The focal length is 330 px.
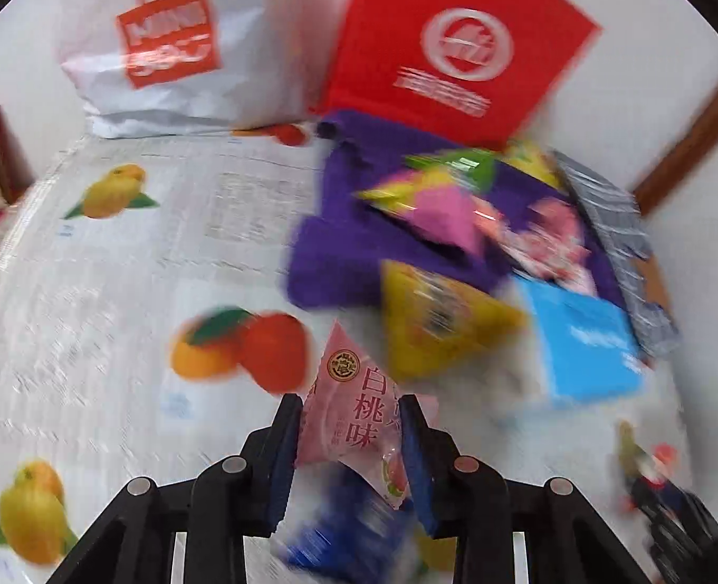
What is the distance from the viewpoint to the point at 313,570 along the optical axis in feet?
0.343

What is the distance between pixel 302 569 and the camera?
10.5cm

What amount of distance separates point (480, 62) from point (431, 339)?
0.949ft

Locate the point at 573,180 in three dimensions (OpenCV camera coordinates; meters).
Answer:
(0.307, -0.167, 0.373)

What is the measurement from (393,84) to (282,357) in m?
0.289

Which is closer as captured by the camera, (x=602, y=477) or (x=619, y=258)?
(x=602, y=477)

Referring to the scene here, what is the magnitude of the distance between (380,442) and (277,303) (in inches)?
4.41

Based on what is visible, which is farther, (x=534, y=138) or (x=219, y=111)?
(x=534, y=138)

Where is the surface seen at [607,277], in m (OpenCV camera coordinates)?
(0.296, -0.025, 0.304)

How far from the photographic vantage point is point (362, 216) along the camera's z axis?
21.4 centimetres

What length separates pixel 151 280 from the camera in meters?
0.173

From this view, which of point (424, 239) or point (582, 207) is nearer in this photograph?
point (424, 239)

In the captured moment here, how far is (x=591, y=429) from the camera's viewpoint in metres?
0.220

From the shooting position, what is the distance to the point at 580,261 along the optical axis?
320 millimetres

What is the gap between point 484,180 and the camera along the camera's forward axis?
28.2 cm

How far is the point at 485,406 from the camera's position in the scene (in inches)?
7.86

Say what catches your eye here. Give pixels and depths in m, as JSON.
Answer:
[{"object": "small blue packet", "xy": [344, 535], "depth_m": 0.117}, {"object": "pink snack packet", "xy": [355, 414], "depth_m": 0.111}]

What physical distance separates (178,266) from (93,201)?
0.371ft
